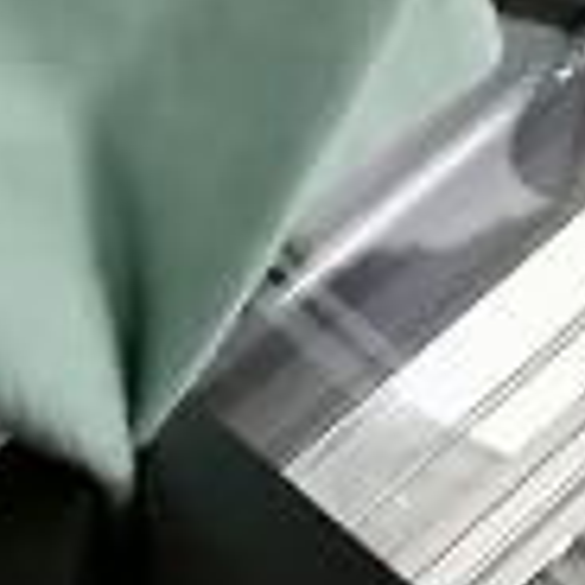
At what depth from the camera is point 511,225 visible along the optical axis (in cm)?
34.3

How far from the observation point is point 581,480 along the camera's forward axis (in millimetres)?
420

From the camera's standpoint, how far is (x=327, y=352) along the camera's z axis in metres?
0.333

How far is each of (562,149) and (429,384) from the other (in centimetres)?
6.0

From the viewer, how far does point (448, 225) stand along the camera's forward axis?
0.337 m

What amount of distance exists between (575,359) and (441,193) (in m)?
0.075

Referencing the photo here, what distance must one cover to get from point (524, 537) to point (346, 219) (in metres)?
0.127

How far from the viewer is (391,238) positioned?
1.088 feet

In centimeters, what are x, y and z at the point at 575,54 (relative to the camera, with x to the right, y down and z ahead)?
(6.1, -5.2, 33.9)

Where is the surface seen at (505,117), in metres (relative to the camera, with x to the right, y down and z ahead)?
(0.046, -0.038, 0.336)

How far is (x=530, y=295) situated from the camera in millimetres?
353

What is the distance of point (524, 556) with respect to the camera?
0.407 metres

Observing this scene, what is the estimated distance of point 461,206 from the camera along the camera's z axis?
33.8cm

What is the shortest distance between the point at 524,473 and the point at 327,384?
0.299 feet

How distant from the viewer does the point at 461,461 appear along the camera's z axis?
0.380 m

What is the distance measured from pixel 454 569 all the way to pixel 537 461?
0.116ft

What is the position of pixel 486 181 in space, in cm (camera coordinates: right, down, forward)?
(4.2, -2.4, 33.9)

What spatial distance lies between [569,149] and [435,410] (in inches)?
2.60
